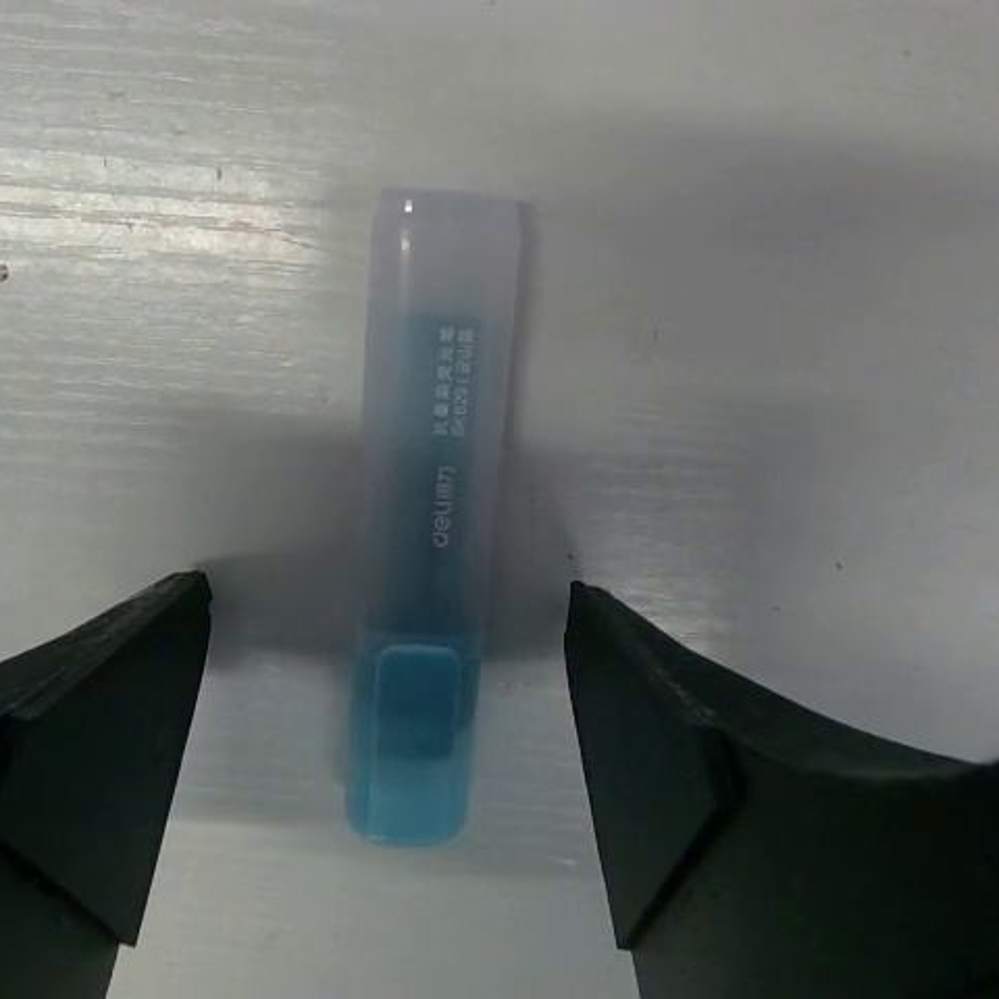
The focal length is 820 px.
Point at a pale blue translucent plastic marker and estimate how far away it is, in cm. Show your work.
Location: (444, 248)
Edge pixels: (397, 844), (450, 195)
Apparent size = √((450 − 397)² + (844 − 195)²) = 651 px
Real size ≈ 11.5 cm
Depth = focal length × real size ÷ apparent size = 820 × 11.5 ÷ 651 = 14.5 cm
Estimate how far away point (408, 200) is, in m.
0.132
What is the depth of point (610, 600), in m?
0.131
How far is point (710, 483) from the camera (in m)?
0.147
